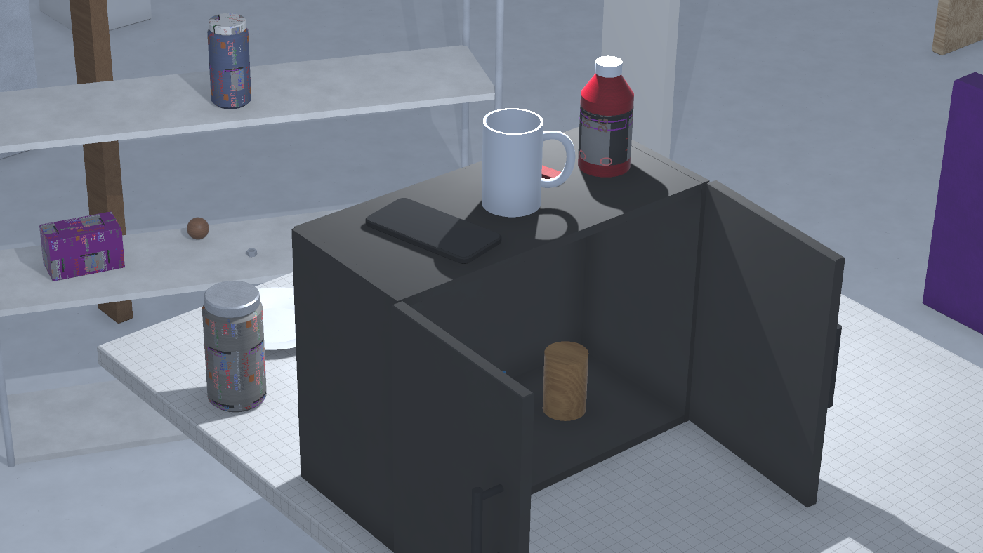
Question: If I'm looking through this camera, how far away is the bottle at (606, 121)? Measure in meters. No need to be exact. Number only.
Answer: 2.3

Question: The mug at (517, 161) — depth? Measure in meters. No need to be exact. Number only.
Answer: 2.2

Question: How far is the cylinder at (565, 380) from where the picture was taken? Measure in meters. No need to be exact. Number only.
Answer: 2.4

